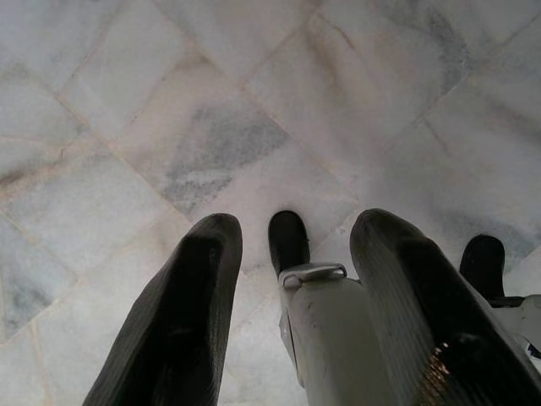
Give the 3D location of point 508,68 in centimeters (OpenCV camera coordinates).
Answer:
(44.2, -25.3, 64.2)

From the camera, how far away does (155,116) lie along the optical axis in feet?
2.17

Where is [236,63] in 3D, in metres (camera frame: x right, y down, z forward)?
(-0.070, -0.268, 0.655)

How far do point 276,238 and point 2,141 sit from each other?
1.878 ft

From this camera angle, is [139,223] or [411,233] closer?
[411,233]

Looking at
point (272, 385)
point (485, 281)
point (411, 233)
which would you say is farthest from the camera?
point (272, 385)

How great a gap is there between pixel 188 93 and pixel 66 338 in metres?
0.54

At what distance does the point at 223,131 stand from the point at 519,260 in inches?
24.16

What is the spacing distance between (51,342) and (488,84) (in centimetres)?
98.1

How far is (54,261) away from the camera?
0.67 meters

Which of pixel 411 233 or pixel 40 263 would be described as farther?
pixel 40 263

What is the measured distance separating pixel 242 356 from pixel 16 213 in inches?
20.70

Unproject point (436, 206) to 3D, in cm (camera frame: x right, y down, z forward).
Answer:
(31.1, 0.7, 65.1)

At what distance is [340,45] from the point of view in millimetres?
652

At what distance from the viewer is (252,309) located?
0.66 meters

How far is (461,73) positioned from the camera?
2.116 feet

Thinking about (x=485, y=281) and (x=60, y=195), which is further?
(x=60, y=195)

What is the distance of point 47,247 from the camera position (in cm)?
67.4

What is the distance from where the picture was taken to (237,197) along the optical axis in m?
0.66

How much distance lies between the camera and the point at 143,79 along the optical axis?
2.167ft

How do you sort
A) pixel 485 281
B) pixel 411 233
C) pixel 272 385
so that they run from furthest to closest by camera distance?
pixel 272 385 → pixel 485 281 → pixel 411 233

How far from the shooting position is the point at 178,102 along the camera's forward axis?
0.66m

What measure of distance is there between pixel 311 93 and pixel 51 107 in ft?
1.67
